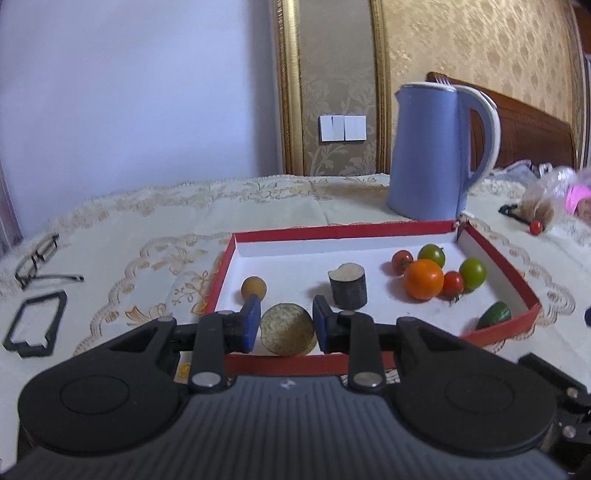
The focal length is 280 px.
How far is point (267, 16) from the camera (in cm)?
73.4
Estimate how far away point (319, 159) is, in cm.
91.2
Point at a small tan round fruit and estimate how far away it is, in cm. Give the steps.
Position in the image: (253, 285)
Edge pixels: (241, 288), (266, 288)
Size in the image = 266 - 241 = 25 px
Physical size: about 2.5 cm
Distance = focal length * physical size / size in the image = 280 * 2.5 / 25 = 28.0 cm
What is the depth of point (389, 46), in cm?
82.1
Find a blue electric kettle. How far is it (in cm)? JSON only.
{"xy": [431, 179], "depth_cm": 38.7}
